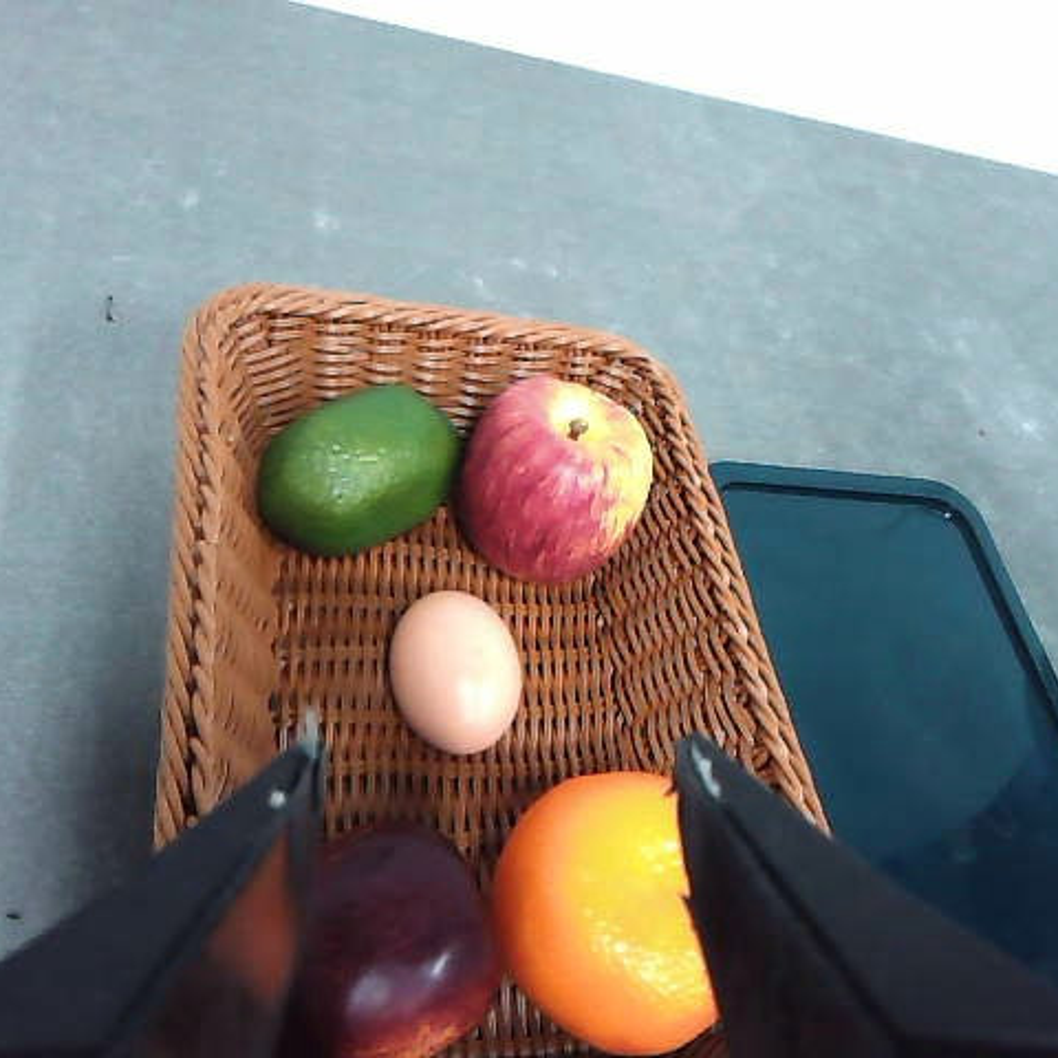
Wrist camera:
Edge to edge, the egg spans 4.4 cm.
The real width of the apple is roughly 6.9 cm.
